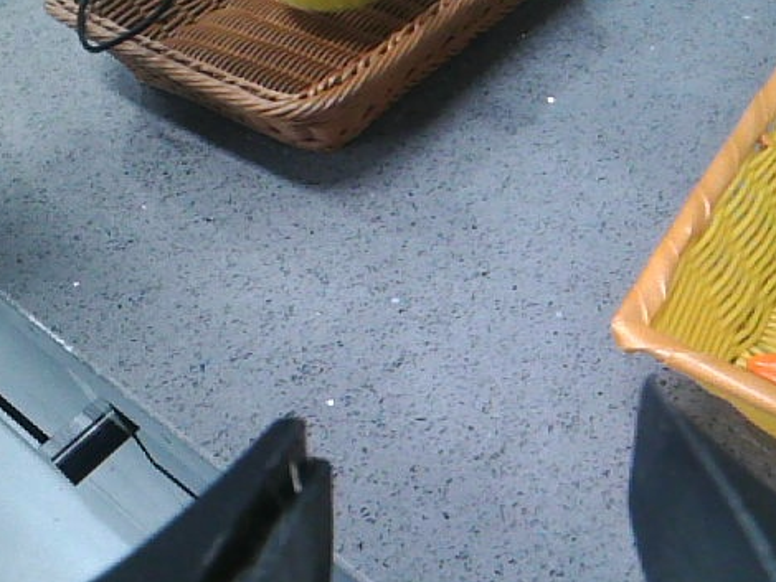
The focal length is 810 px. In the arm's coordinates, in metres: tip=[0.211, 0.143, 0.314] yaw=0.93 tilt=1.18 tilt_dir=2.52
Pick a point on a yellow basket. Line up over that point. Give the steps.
Yellow basket: pixel (733, 287)
Where the gripper would land: below the image
Offset right in the image ≈ 0.101 m
Offset up in the image ≈ 0.177 m
Image right, in the arm's axes = (cos(yaw), sin(yaw)) = (cos(0.93), sin(0.93)) = (0.598, 0.802)
Image up, in the arm's axes = (-sin(yaw), cos(yaw)) = (-0.802, 0.598)
Move = offset right × image right + offset up × image up = 0.101 × (0.598, 0.802) + 0.177 × (-0.802, 0.598) = (-0.082, 0.187) m
Target = tip + move = (0.211, 0.143) + (-0.082, 0.187) = (0.129, 0.330) m
Length of the move = √((-0.082)² + 0.187²) = 0.204 m
Lined up before the move (within 0.02 m)? 0.204 ≥ 0.02, so no
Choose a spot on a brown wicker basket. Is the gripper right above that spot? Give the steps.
Brown wicker basket: pixel (296, 76)
Where the gripper would land: below the image
Offset right in the image ≈ -0.119 m
Offset up in the image ≈ 0.388 m
Image right, in the arm's axes = (cos(yaw), sin(yaw)) = (cos(0.93), sin(0.93)) = (0.598, 0.802)
Image up, in the arm's axes = (-sin(yaw), cos(yaw)) = (-0.802, 0.598)
Move = offset right × image right + offset up × image up = -0.119 × (0.598, 0.802) + 0.388 × (-0.802, 0.598) = (-0.382, 0.137) m
Target = tip + move = (0.211, 0.143) + (-0.382, 0.137) = (-0.171, 0.280) m
Length of the move = √((-0.382)² + 0.137²) = 0.406 m
Lined up (within 0.02 m)? 0.406 ≥ 0.02, so no
